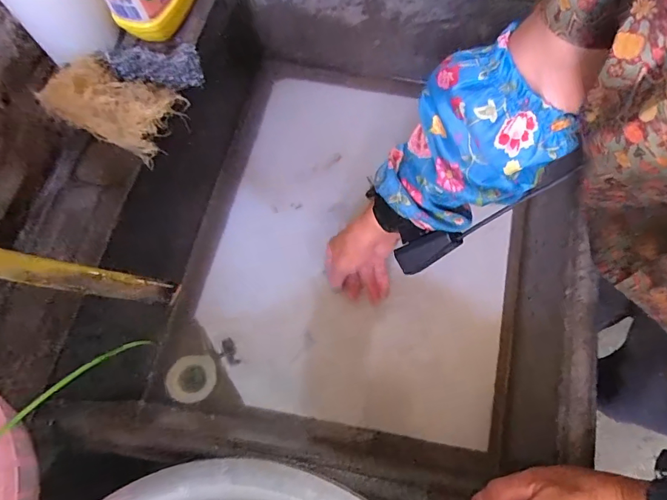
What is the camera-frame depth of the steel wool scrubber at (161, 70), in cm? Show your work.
Opposite edges: (110, 67), (201, 66)
Actual span parallel to the image plane ~ 9.7 cm
Span in the image = sqrt((201 - 110)**2 + (67 - 66)**2) = 91 px
Focal length ~ 440 px
Distance from the camera = focal length * actual span / span in the image = 440 * 9.7 / 91 = 46.9 cm
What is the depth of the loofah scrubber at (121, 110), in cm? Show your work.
Opposite edges: (53, 73), (165, 128)
Actual span parallel to the image plane ~ 12.8 cm
Span in the image = sqrt((165 - 53)**2 + (128 - 73)**2) = 125 px
Distance from the camera = focal length * actual span / span in the image = 440 * 12.8 / 125 = 45.1 cm
